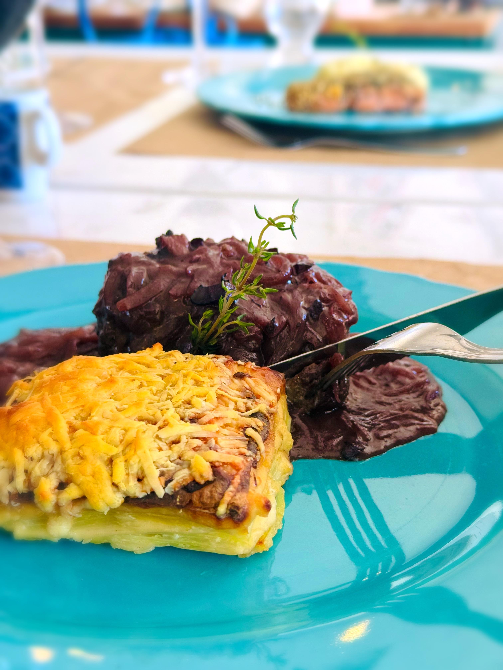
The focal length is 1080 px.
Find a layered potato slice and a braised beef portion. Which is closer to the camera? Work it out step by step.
Layered potato slice: at (360, 88), depth ≈ 75.2 cm
Braised beef portion: at (197, 289), depth ≈ 45.6 cm
Compare the depths: 45.6 < 75.2
Closer: braised beef portion
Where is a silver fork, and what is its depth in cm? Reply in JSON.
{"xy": [330, 140], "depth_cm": 72.8}
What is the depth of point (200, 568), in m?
0.410
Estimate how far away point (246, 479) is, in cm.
40.9
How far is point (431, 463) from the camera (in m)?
0.438
